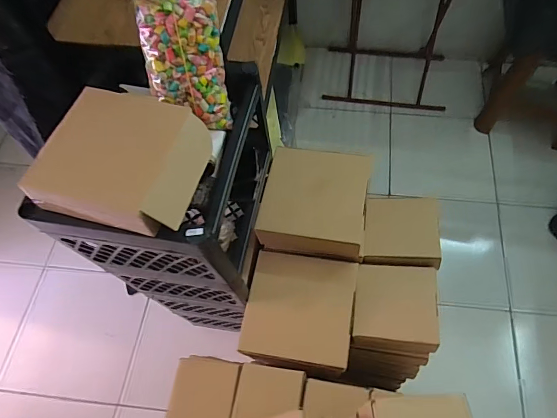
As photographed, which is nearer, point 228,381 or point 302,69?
point 228,381

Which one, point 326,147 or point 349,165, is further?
point 326,147

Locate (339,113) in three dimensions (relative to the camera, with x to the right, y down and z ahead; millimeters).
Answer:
(286, -445, 1750)

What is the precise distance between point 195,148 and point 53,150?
0.17 meters

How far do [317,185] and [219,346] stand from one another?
885 millimetres

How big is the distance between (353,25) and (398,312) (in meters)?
1.24

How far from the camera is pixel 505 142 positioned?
152.3 centimetres

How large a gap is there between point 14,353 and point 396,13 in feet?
6.12

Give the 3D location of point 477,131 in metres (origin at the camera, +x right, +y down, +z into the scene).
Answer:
(0.867, -0.336, 1.588)

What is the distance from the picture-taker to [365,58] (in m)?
1.73

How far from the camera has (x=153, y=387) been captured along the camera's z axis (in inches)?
51.59

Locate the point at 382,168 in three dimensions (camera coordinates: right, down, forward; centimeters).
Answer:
(44.0, -17.0, 157.3)

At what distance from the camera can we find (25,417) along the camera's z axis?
127.7 cm

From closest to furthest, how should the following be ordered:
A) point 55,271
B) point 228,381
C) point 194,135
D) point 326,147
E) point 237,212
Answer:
point 194,135
point 228,381
point 237,212
point 55,271
point 326,147

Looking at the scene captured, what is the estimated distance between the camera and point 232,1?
2.334 feet

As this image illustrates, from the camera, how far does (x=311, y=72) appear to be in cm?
177.5

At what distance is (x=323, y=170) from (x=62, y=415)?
1.17 metres

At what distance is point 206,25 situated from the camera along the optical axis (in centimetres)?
52.5

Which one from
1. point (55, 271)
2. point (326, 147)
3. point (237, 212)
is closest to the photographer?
point (237, 212)

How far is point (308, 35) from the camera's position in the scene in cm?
182.1

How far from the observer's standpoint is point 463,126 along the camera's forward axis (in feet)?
5.35

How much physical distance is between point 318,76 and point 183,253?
1.43 m
